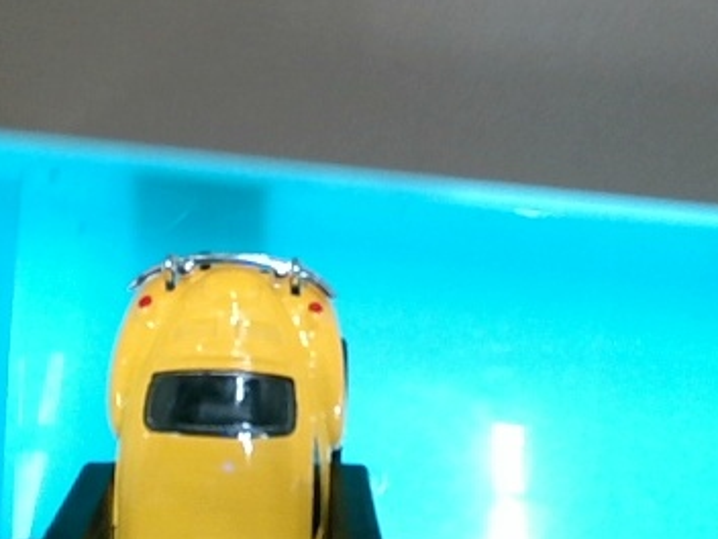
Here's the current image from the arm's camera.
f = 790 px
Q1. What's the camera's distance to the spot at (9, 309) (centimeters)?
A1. It's 29.7 cm away.

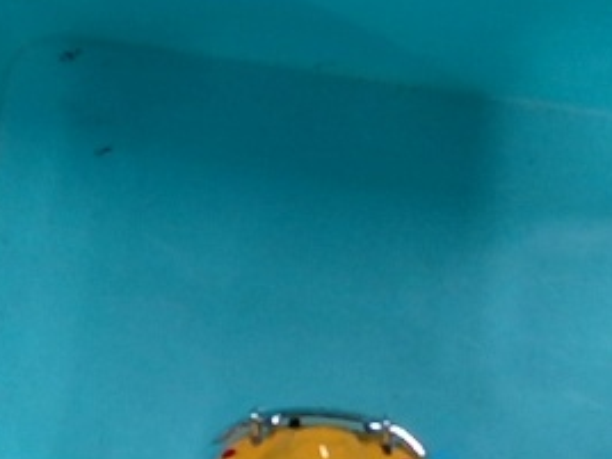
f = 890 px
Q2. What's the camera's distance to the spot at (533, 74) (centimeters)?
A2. It's 17.4 cm away.

